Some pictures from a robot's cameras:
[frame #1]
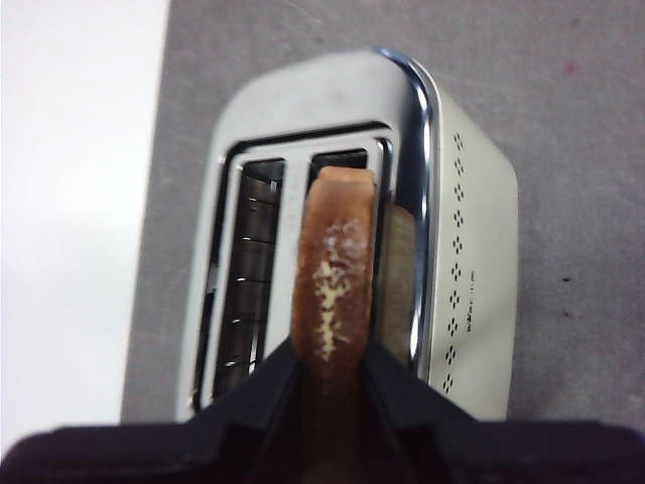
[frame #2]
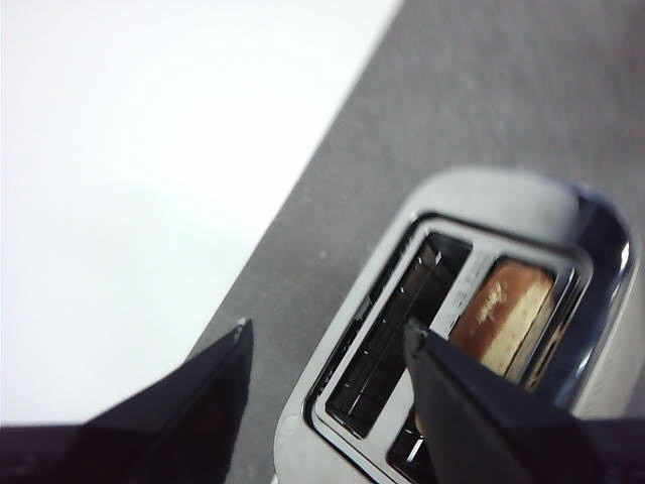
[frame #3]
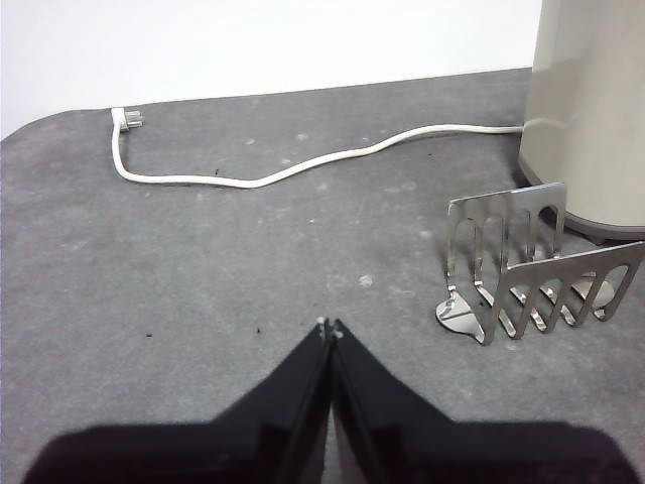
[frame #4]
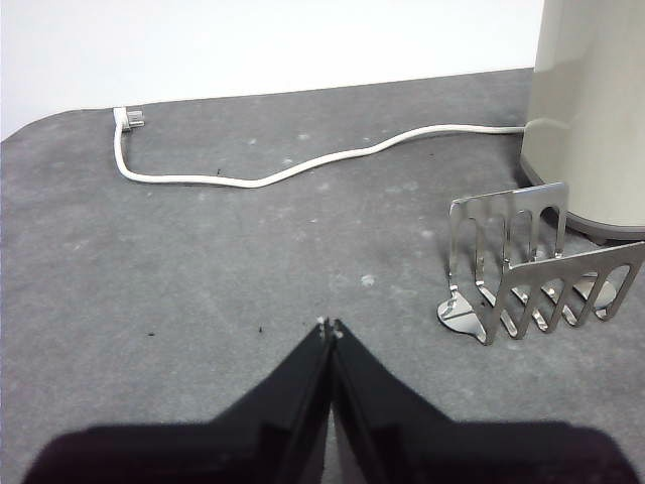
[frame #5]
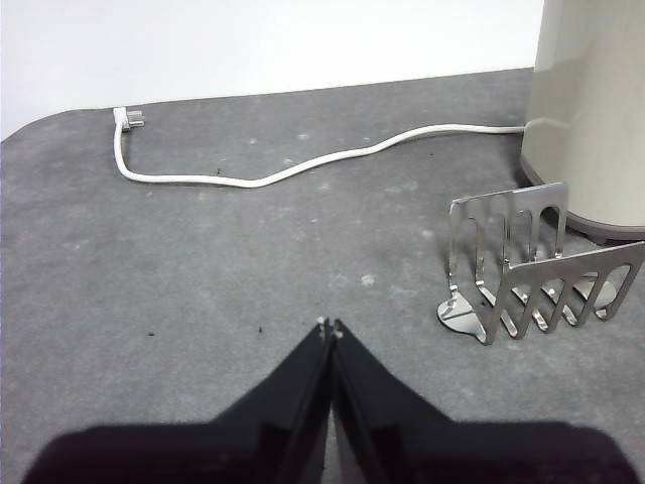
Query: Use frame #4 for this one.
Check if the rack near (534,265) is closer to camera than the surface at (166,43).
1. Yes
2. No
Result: 1
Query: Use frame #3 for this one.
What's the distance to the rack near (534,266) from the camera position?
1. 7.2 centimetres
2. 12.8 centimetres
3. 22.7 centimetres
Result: 3
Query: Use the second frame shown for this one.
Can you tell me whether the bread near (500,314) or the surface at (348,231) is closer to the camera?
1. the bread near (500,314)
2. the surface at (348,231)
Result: 1
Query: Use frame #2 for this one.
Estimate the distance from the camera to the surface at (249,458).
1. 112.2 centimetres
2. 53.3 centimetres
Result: 2
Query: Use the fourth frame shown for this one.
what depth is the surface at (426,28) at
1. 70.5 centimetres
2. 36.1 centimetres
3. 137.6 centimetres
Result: 1
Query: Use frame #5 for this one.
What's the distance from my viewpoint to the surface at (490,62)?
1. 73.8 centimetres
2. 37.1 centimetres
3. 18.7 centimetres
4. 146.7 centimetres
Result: 1
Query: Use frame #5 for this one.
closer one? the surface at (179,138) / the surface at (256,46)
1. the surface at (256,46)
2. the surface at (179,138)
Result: 2
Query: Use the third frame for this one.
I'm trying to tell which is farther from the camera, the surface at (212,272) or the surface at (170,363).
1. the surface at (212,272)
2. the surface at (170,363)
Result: 1
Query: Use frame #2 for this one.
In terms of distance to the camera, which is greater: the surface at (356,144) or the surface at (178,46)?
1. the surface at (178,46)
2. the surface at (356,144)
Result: 2
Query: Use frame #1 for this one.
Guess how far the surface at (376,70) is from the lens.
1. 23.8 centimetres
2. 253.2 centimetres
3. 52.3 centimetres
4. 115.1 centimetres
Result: 1
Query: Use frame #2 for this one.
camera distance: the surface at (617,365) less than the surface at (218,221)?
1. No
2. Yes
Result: 2
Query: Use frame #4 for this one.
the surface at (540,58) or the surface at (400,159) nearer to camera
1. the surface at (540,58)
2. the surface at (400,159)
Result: 1
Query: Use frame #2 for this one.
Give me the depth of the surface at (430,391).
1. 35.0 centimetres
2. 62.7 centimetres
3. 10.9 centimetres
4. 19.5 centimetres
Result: 3
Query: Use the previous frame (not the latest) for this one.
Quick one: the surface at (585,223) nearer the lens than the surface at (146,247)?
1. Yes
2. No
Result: 1
